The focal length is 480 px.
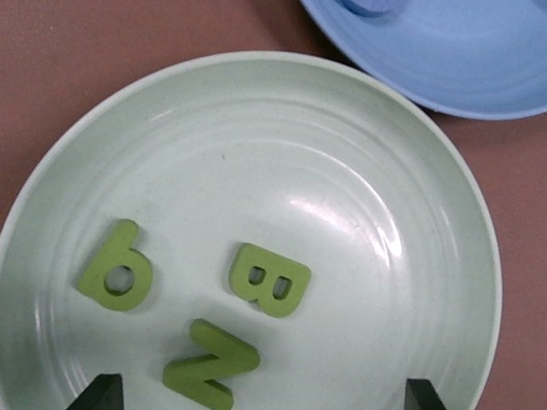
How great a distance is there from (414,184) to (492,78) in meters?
0.063

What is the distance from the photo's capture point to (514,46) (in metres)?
0.220

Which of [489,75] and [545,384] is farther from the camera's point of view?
[545,384]

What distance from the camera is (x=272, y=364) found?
8.07 inches

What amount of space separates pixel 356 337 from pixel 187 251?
8.4cm

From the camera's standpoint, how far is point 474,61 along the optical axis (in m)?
0.215

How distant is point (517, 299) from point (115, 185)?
19.7 centimetres

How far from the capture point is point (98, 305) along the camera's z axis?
0.187 m

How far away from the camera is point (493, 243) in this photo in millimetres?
196

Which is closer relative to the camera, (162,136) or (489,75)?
(162,136)

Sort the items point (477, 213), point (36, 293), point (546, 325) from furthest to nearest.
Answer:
point (546, 325) → point (477, 213) → point (36, 293)

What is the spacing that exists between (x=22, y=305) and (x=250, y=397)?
0.097 metres

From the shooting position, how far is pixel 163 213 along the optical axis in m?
0.192

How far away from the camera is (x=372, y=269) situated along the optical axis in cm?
21.1

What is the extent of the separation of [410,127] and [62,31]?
13.9cm

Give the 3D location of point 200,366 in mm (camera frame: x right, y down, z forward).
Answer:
(-29, 64, 190)

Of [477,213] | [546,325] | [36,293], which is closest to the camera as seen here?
[36,293]

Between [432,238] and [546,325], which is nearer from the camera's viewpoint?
[432,238]

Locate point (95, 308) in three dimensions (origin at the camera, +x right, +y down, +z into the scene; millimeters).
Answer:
(-69, 40, 187)

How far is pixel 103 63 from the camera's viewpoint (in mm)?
188

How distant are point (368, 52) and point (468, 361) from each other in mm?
140

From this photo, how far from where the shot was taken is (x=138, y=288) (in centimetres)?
18.3

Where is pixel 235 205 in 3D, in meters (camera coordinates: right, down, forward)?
(-0.016, 0.000, 0.198)
